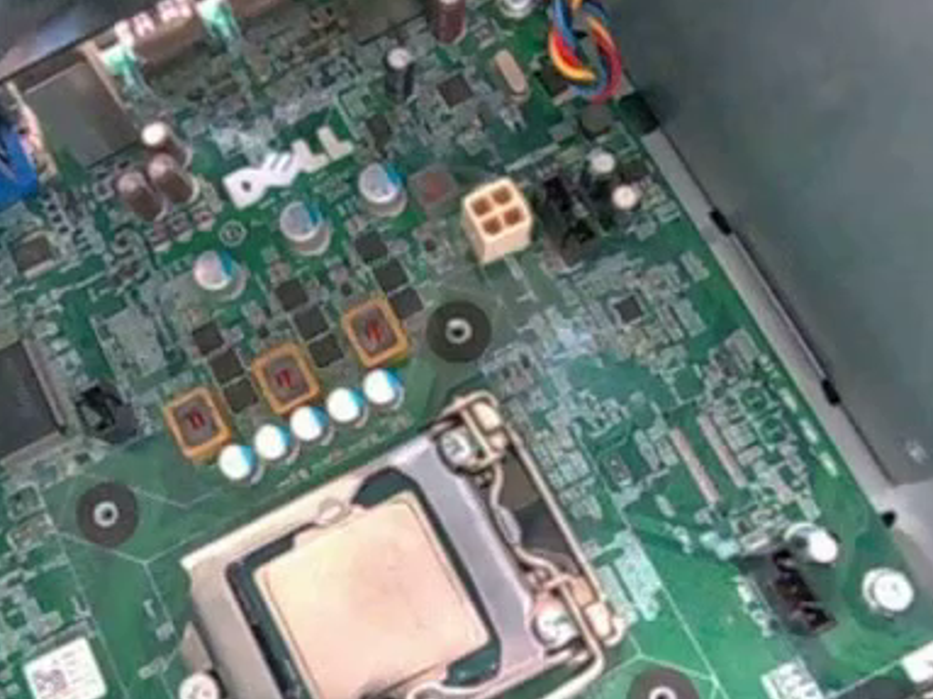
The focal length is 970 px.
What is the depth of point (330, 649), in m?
0.17
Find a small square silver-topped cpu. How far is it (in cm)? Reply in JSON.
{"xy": [366, 605], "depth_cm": 17.2}
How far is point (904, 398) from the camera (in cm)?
16.5
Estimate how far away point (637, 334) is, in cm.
18.4
